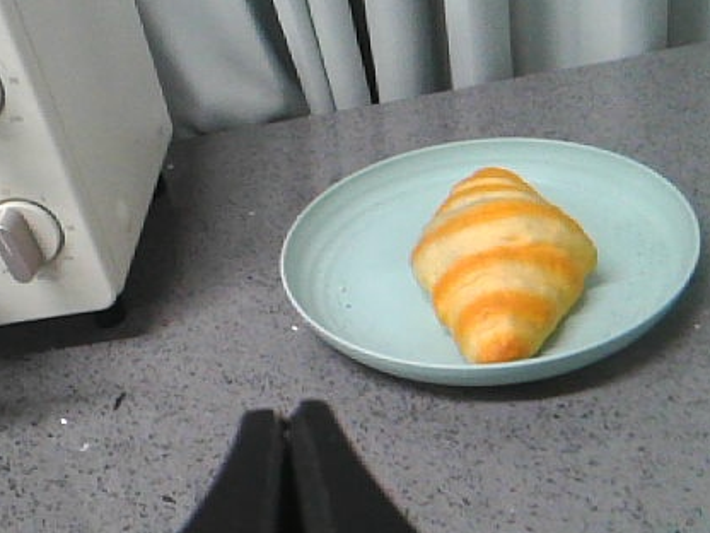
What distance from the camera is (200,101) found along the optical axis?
664 millimetres

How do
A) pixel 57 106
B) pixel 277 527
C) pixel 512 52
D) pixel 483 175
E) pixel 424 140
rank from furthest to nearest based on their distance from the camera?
pixel 512 52 > pixel 424 140 > pixel 483 175 > pixel 57 106 > pixel 277 527

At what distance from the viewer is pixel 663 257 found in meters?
0.412

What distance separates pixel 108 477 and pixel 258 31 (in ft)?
1.254

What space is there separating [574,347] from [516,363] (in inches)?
1.94

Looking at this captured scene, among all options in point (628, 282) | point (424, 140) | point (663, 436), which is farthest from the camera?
point (424, 140)

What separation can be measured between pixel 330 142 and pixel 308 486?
0.518m

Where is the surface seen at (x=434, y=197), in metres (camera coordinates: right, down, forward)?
(0.046, -0.041, 0.494)

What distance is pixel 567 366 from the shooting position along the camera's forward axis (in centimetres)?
34.8

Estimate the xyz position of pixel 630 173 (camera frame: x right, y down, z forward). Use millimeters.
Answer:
(143, -49, 451)

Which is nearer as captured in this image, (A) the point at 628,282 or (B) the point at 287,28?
(A) the point at 628,282

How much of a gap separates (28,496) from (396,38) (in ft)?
1.386

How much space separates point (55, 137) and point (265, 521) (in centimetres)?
32.0

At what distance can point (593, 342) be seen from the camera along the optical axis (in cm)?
34.2

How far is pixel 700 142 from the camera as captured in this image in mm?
514

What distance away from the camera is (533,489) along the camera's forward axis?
32.3 centimetres

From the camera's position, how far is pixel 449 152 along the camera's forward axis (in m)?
0.507

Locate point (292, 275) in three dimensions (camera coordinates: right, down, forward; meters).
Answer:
(-0.032, 0.005, 0.427)

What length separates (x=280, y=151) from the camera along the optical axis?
1.962 ft

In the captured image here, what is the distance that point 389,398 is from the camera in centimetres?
37.3

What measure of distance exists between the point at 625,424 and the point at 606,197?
0.508 ft

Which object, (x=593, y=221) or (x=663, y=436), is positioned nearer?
(x=663, y=436)

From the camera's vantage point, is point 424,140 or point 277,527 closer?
point 277,527
